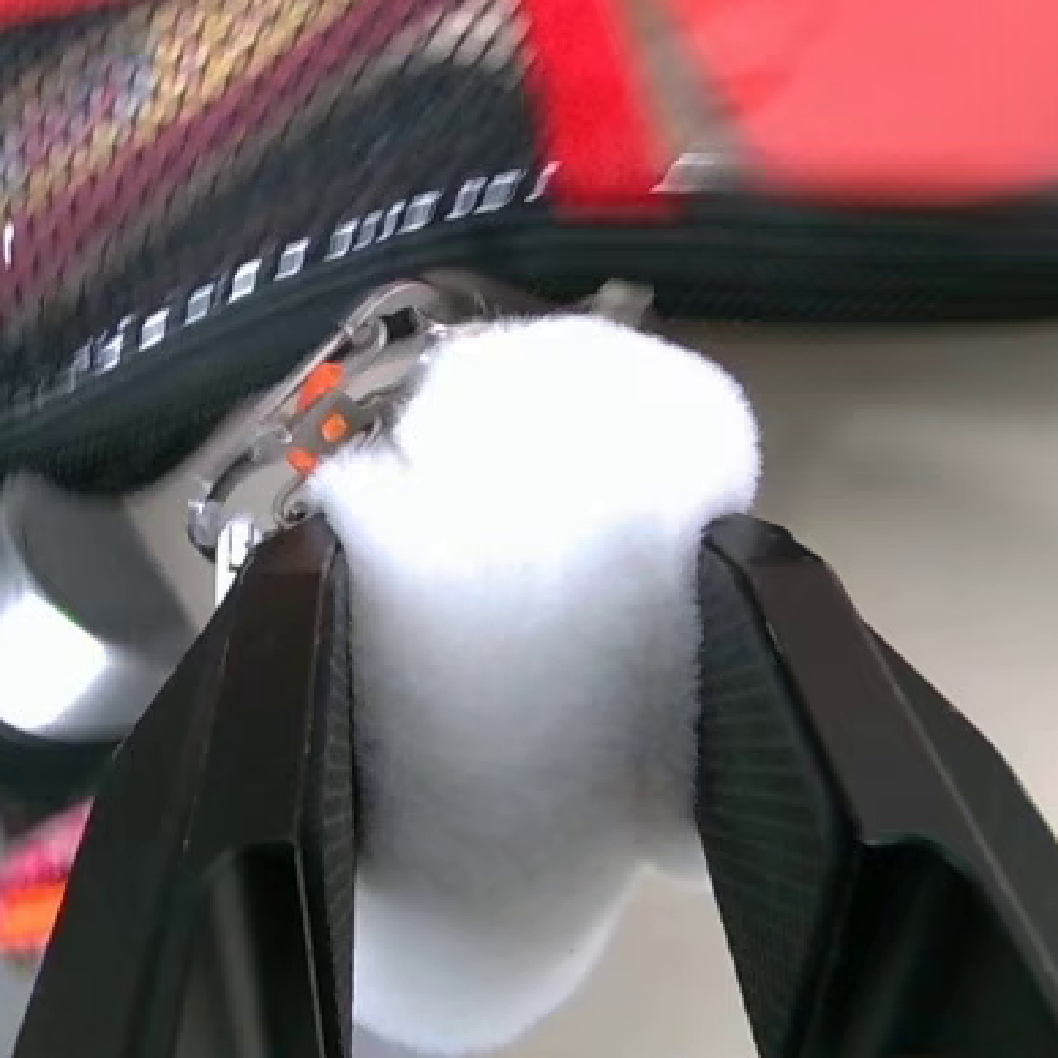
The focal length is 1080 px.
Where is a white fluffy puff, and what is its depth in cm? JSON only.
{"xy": [522, 522], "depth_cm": 8.2}
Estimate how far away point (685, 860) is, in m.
0.086
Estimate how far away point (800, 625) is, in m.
0.073
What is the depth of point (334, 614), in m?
0.077
